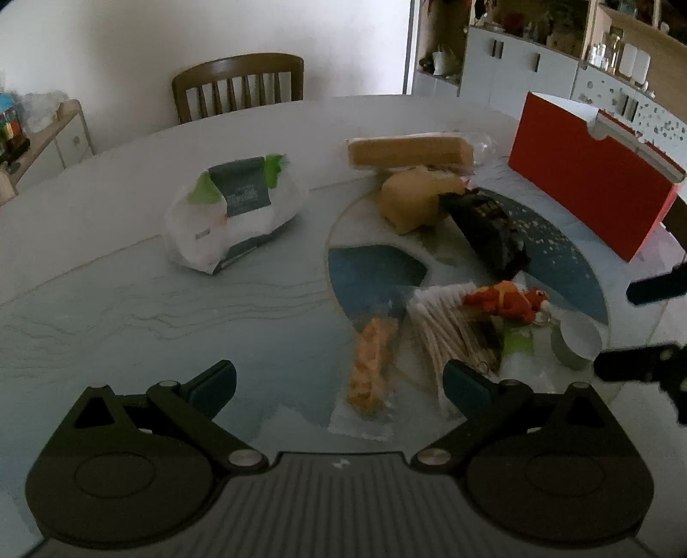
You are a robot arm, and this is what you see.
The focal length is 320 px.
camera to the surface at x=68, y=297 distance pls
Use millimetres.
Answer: 197 mm.
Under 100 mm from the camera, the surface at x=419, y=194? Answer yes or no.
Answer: No.
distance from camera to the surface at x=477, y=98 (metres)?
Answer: 2.07 m.
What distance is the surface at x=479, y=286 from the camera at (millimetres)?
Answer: 216 mm.
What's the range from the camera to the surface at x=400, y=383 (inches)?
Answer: 7 in.
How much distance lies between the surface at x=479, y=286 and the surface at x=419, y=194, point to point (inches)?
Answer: 3 in.
